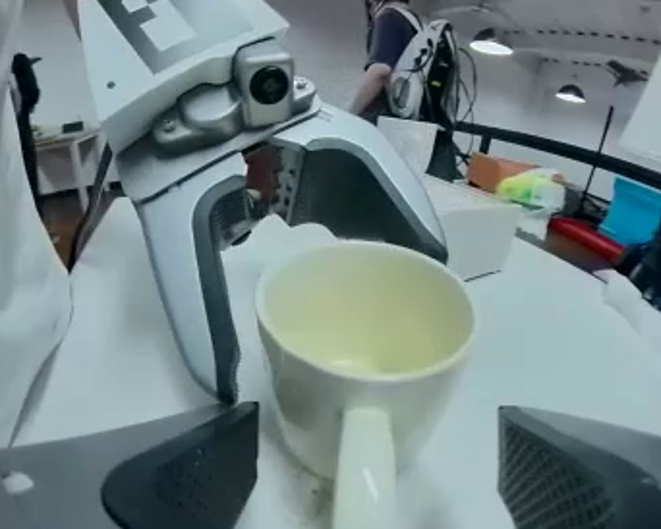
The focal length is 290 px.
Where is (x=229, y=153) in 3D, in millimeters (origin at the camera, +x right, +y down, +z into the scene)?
(-48, -51, 130)

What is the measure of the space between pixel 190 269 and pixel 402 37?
1158mm

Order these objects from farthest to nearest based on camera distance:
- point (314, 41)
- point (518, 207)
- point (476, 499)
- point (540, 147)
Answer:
point (314, 41)
point (540, 147)
point (518, 207)
point (476, 499)

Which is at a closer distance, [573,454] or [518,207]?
[573,454]

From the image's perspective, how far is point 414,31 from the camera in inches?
34.75

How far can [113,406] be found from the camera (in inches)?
5.81

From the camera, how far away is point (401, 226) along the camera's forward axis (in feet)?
0.479

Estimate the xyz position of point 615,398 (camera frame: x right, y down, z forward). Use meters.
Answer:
(0.209, 0.102, 0.145)

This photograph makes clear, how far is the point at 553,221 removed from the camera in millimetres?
534

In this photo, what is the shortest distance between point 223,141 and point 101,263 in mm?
264

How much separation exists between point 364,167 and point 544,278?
0.993ft

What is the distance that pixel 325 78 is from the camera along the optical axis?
12.128ft

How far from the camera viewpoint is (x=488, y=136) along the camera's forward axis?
1.670 meters

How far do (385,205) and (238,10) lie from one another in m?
0.130

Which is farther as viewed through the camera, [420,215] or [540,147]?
[540,147]

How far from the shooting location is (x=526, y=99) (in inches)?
182.15

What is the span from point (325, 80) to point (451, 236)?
429.8 centimetres

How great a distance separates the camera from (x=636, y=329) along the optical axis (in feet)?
0.693

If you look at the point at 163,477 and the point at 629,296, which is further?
the point at 629,296

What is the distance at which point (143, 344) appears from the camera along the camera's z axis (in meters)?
0.194

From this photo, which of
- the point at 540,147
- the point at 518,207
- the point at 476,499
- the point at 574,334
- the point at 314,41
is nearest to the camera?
the point at 476,499

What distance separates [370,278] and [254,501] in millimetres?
116

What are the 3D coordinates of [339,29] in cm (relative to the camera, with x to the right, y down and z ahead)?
(3.1, -326.9, 345.5)
